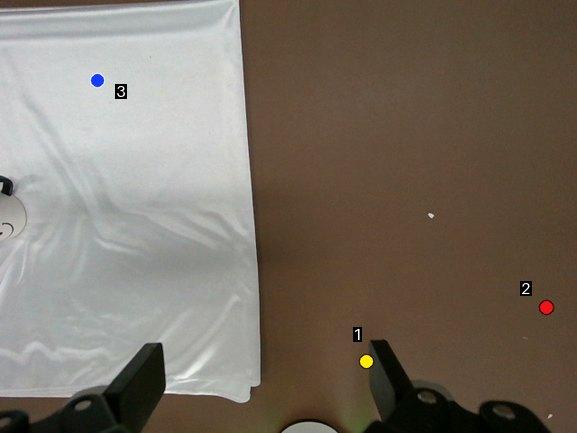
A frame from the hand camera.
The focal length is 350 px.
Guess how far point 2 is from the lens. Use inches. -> That's 24.6 inches.
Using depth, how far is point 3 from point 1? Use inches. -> About 27.1 inches, straight-line.
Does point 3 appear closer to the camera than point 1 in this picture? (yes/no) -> yes
